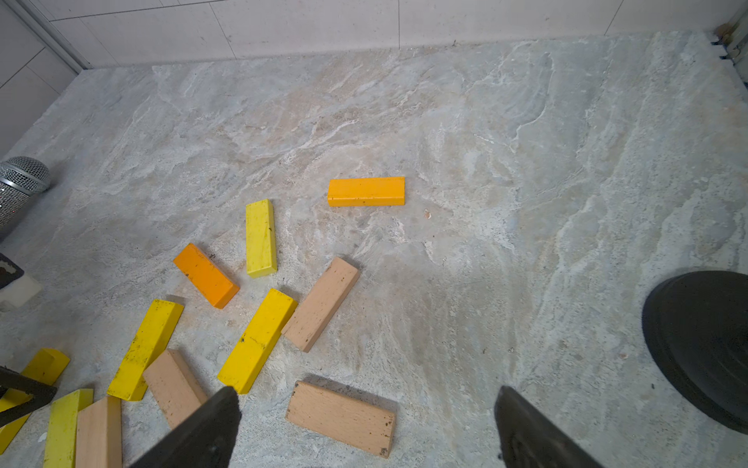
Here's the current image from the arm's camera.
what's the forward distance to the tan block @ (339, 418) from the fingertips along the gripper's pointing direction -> Close to 7.2 centimetres.
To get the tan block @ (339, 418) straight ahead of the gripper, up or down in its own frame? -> Move down.
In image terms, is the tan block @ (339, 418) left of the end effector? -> yep
